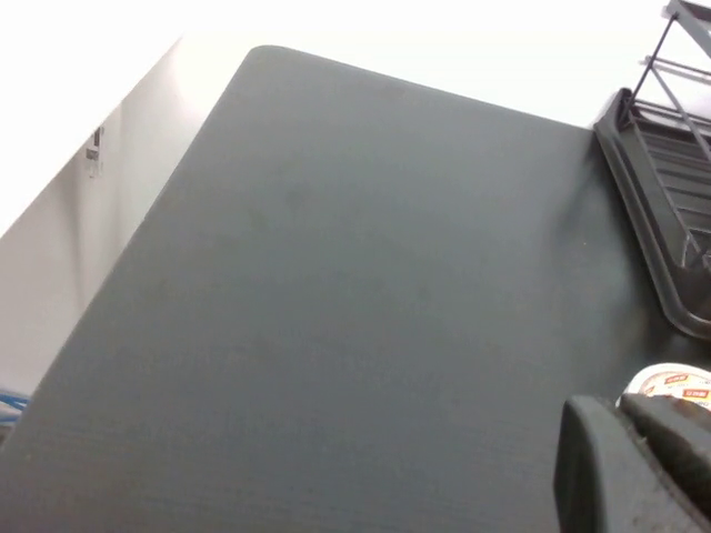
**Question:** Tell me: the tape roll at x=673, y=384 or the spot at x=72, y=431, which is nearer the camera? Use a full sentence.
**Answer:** Between the tape roll at x=673, y=384 and the spot at x=72, y=431, the one closer to the camera is the spot at x=72, y=431.

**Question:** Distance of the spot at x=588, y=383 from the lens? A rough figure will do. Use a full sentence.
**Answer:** The z-distance from the camera to the spot at x=588, y=383 is 39 centimeters.

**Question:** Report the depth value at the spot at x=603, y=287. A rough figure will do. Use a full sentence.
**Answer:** From where the picture was taken, the spot at x=603, y=287 is about 47 centimeters away.

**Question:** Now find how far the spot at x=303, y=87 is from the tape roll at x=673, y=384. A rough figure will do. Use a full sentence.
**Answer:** Measured in 3D, the distance from the tape roll at x=673, y=384 to the spot at x=303, y=87 is 38 centimeters.

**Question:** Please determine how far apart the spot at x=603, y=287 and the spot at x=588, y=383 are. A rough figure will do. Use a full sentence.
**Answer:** A string stretched from the spot at x=603, y=287 to the spot at x=588, y=383 would measure 10 centimeters.

